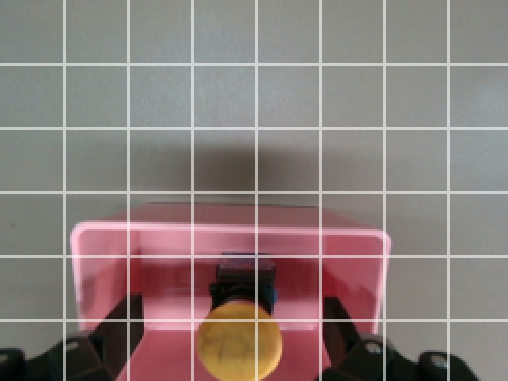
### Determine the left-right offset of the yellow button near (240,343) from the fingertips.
Right: 0.004 m

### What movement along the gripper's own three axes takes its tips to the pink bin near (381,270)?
Right: 0.071 m, up: 0.023 m, back: 0.014 m

